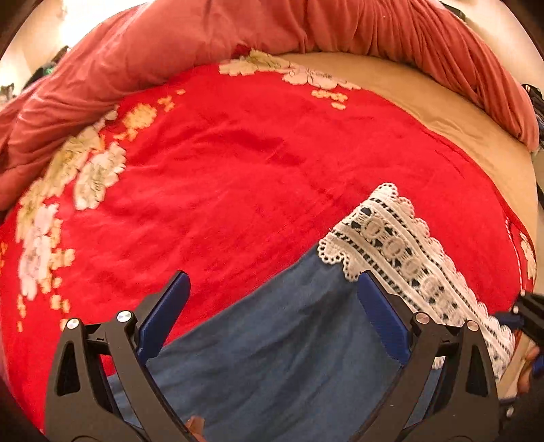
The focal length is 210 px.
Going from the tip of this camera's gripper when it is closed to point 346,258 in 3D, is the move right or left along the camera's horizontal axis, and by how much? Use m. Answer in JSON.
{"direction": "right", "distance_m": 0.047}

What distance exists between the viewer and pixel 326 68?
0.328m

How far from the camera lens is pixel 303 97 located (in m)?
0.236

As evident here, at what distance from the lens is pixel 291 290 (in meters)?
0.119

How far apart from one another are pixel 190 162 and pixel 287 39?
39.9 cm

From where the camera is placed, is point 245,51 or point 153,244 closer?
point 153,244

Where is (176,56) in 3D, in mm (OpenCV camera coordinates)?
(-186, -318, 289)

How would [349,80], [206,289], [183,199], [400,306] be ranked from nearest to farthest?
[400,306] < [206,289] < [183,199] < [349,80]

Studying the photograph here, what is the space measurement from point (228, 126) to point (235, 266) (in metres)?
0.164

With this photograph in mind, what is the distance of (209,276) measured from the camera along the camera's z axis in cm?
14.2

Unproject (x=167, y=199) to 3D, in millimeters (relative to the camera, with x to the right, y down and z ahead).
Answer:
(-100, -18, 183)

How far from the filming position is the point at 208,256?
150 mm

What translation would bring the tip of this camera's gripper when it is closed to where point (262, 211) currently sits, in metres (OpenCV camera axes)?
(-0.007, -0.039, 0.034)

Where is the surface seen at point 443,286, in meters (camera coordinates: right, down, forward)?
(0.116, 0.046, 0.100)

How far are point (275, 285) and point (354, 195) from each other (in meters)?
0.096

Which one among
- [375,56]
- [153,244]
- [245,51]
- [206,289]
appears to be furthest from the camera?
[375,56]

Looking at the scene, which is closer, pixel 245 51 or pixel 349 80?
pixel 349 80

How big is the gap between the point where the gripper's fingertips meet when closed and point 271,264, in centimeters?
1.3

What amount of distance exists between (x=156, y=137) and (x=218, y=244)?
0.612 ft

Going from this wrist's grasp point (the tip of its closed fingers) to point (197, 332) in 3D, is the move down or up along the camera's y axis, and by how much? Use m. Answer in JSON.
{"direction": "down", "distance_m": 0.037}

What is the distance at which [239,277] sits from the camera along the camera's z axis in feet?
0.460

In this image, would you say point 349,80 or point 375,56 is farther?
point 375,56

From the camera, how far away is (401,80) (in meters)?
0.310

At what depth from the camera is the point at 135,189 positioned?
0.630 ft

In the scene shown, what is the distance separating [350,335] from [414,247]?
6.9 centimetres

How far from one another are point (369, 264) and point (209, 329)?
0.355 feet

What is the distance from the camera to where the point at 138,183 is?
0.196 metres
